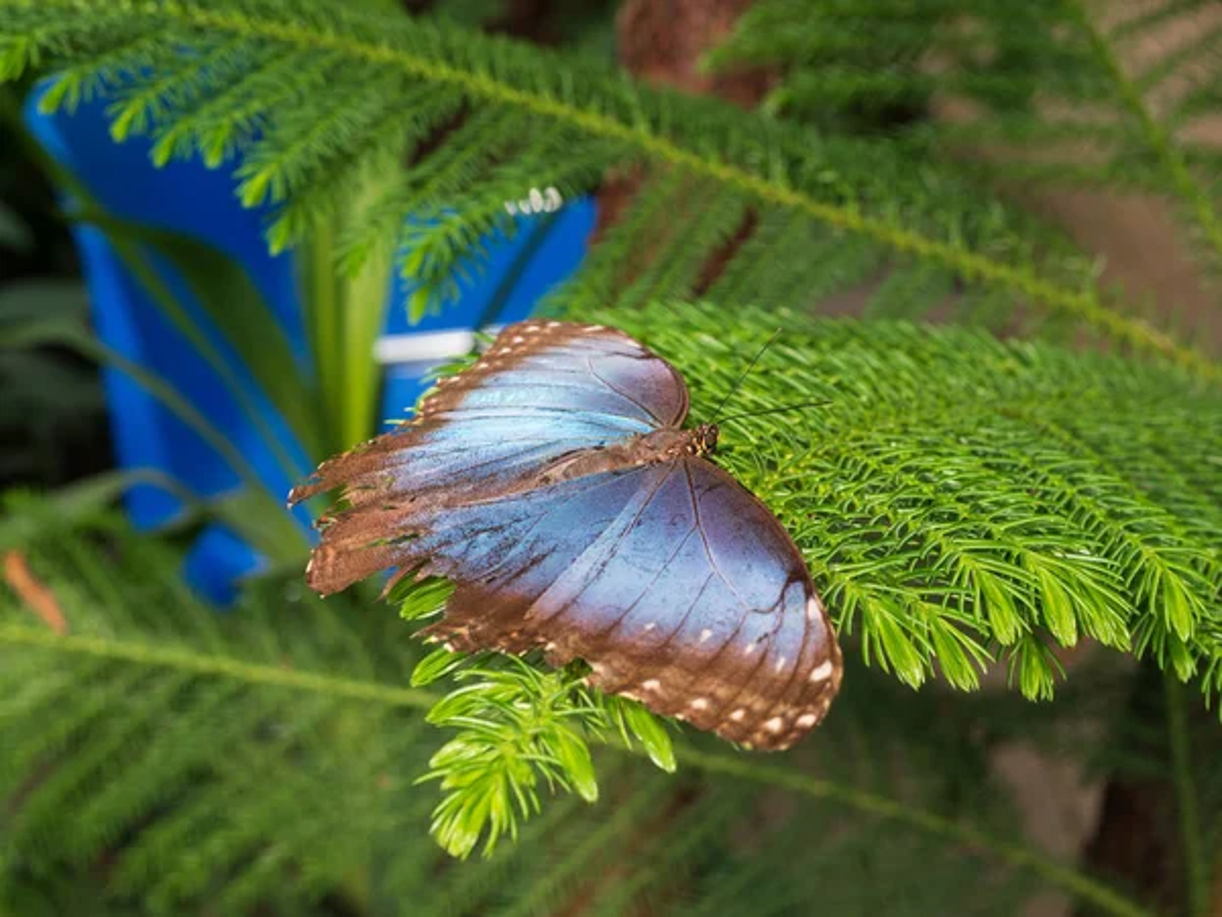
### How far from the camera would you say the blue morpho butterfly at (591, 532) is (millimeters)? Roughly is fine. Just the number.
341

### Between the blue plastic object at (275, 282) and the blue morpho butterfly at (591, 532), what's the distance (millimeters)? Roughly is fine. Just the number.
451

